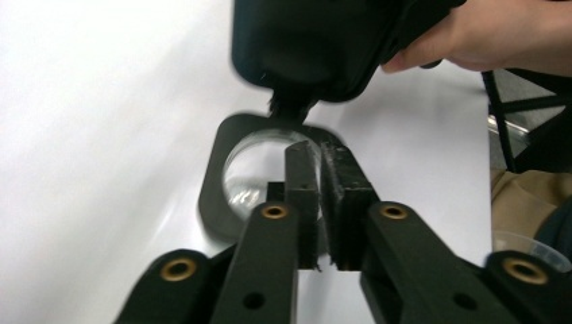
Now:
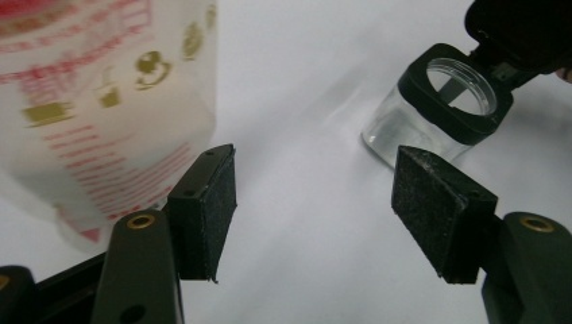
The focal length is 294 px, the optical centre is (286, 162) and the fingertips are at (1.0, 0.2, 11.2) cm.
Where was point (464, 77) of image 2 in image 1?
[283, 141]
